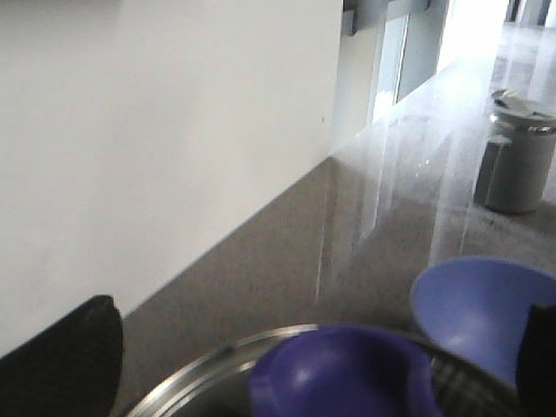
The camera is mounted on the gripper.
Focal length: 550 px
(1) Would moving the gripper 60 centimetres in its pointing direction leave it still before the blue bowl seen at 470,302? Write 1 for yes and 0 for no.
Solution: 0
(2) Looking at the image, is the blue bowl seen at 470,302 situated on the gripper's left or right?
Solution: Measured against the claw, the blue bowl seen at 470,302 lies right.
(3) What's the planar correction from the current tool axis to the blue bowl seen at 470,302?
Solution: The sideways and vertical offset from the gripper's axis to the blue bowl seen at 470,302 is 13.0 centimetres to the right and 19.3 centimetres down.
